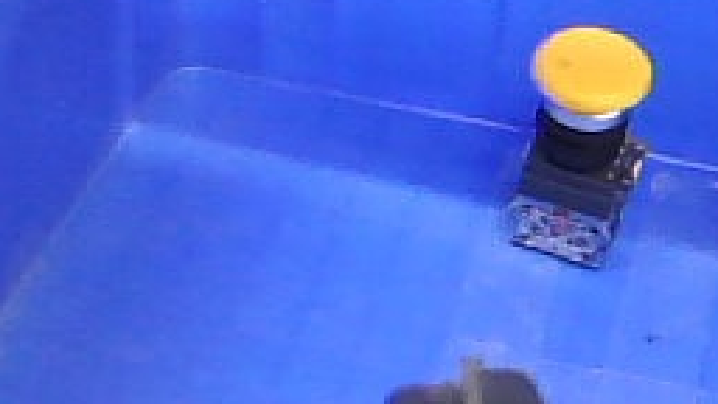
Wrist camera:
Input: What distance separates the blue box at column 12, row 237 from the camera, in cm? A rough figure will do. Leave out the unit.
Output: 42
Input: Does the yellow button at column 593, row 68 stretch wider than 2cm?
Output: Yep
Input: Estimate how far from the lens the yellow button at column 593, row 68 is. Give it in cm. A rough figure will do. Leave out the unit.
Output: 42
